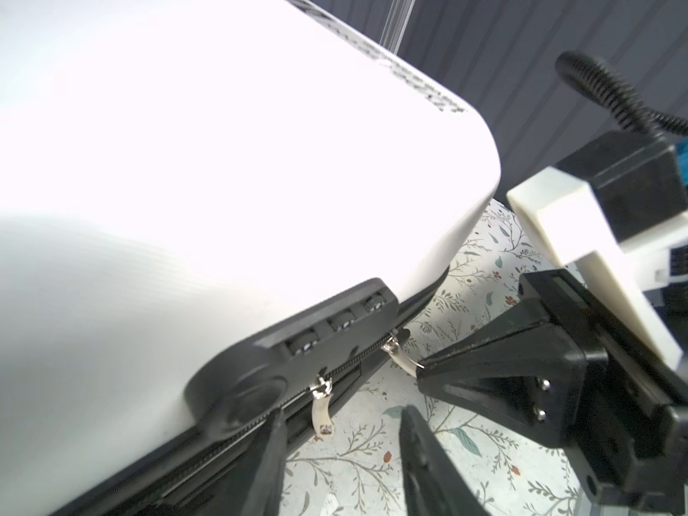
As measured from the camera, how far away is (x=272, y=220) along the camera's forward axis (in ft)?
0.26

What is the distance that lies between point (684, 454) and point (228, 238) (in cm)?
18.0

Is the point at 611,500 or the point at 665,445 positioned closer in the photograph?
the point at 665,445

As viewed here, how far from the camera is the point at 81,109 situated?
0.212 feet

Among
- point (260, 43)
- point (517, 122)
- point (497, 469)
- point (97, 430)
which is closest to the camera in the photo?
point (97, 430)

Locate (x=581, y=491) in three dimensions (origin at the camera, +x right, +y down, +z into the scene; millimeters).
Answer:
(215, 198, 263)

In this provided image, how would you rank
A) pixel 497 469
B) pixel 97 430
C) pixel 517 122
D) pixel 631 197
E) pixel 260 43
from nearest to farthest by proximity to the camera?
1. pixel 97 430
2. pixel 631 197
3. pixel 260 43
4. pixel 497 469
5. pixel 517 122

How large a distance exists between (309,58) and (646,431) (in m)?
0.21

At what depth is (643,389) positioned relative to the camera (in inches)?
4.71

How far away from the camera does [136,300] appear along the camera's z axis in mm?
62

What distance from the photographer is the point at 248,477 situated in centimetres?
6.6

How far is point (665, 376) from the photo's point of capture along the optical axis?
11.7cm

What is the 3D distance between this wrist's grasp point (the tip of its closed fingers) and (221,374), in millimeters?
42

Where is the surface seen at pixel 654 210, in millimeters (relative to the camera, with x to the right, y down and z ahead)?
(112, -16, 105)

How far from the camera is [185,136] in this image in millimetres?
72

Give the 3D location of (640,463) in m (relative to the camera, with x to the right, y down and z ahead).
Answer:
(0.120, 0.078, 0.118)

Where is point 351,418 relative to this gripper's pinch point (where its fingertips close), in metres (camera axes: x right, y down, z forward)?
(0.008, 0.075, 0.149)

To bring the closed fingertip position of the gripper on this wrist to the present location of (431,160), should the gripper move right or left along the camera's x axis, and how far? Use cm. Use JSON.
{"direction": "right", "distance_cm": 3.7}

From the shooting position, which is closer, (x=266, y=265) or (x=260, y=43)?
(x=266, y=265)

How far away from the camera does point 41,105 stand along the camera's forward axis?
61 millimetres

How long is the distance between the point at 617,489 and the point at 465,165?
152mm

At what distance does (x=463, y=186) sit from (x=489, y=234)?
1.427 feet

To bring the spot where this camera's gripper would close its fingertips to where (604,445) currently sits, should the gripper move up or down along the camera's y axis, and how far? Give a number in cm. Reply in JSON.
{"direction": "down", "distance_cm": 3.1}

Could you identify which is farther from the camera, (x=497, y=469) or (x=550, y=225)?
(x=497, y=469)

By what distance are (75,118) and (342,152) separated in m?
0.07

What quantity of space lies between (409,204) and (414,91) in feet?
0.23

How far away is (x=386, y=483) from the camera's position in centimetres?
22.0
